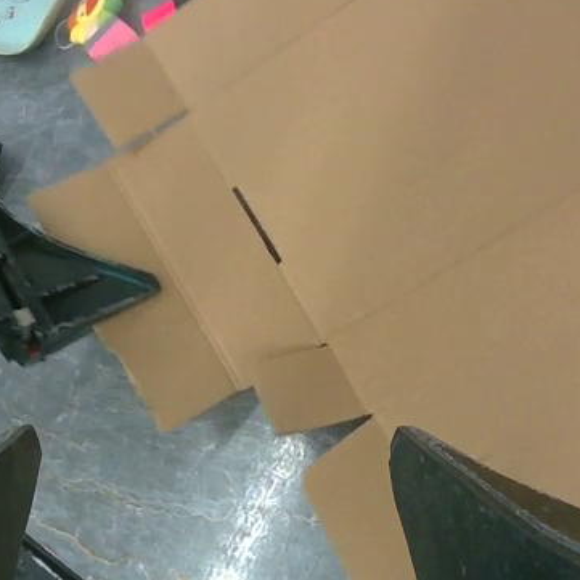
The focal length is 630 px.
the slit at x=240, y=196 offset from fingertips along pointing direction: 0.269m
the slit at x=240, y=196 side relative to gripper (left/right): Right
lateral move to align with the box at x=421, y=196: Right by 0.129m
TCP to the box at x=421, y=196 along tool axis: 0.246m
